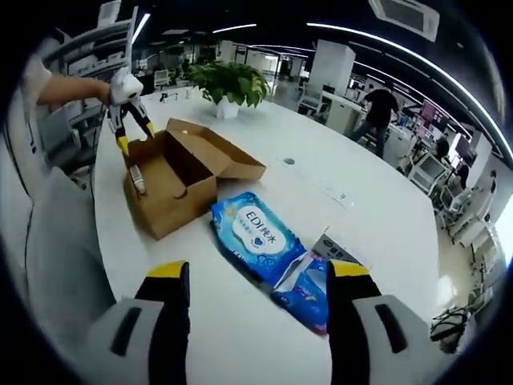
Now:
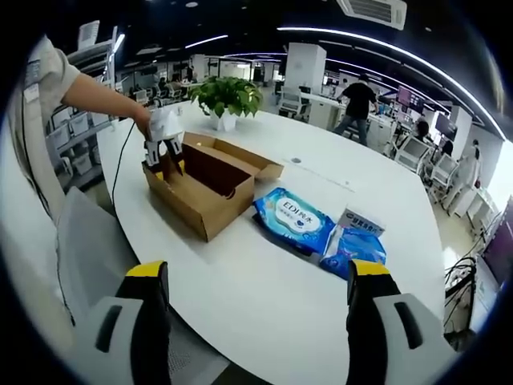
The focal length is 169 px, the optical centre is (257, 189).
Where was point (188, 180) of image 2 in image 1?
[165, 171]
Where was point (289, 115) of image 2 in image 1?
[309, 113]
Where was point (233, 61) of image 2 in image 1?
[261, 51]
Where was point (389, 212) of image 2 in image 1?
[385, 242]
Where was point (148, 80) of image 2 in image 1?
[173, 60]
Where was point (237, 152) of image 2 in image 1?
[223, 144]
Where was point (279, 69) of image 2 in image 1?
[305, 65]
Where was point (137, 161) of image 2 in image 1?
hidden
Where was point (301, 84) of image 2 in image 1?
[326, 83]
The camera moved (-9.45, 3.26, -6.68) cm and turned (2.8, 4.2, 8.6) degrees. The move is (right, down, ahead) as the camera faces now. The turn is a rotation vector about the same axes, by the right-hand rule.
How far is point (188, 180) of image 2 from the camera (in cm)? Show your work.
Same point in image 1: (165, 171)
Lens distortion: too large to triangulate
Estimated depth ≈ 48.4 cm
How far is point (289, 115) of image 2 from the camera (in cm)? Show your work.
Same point in image 1: (309, 113)
Lens distortion: too large to triangulate
Estimated depth ≈ 348.0 cm
